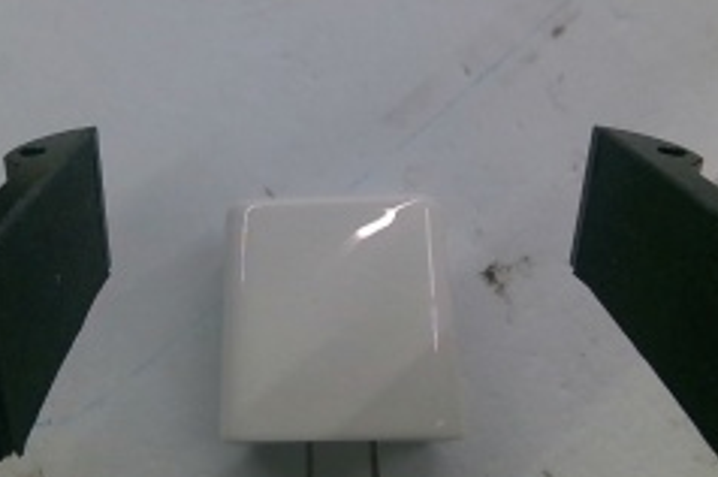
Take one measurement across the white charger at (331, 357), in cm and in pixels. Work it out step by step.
Actual size ≈ 4.4 cm
Edge pixels: (224, 357), (454, 357)
Apparent size = 454 - 224 = 230 px
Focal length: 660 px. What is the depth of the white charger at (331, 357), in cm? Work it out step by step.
Distance = focal length * actual size / apparent size = 660 * 4.4 / 230 = 12.6 cm
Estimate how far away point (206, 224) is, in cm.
16.8
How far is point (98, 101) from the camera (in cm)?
18.6
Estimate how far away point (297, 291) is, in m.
0.132
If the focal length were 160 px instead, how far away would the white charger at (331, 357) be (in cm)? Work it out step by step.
Distance = focal length * actual size / apparent size = 160 * 4.4 / 230 = 3.1 cm
